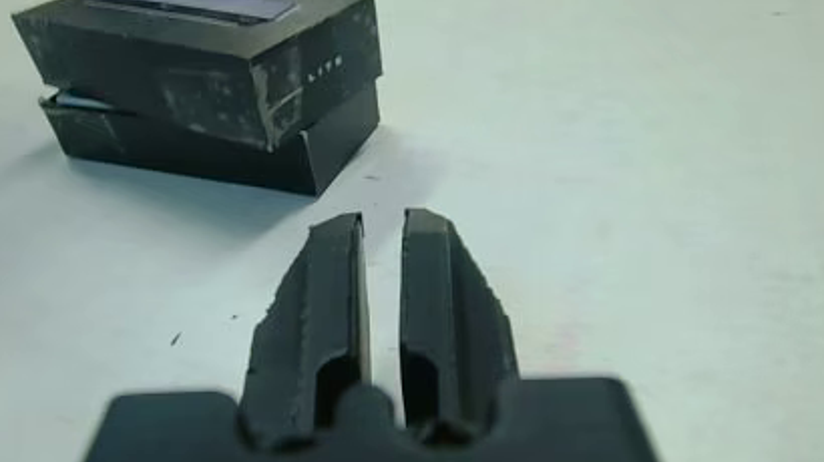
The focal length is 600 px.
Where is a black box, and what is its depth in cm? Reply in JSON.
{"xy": [238, 63], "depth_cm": 15.3}
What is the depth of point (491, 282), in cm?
14.6
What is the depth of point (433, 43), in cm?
26.5
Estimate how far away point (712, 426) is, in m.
0.110
